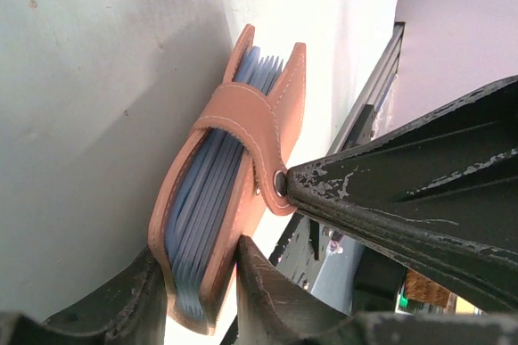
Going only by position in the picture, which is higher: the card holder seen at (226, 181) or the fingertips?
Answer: the card holder seen at (226, 181)
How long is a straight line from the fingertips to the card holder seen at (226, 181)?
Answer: about 3.3 centimetres
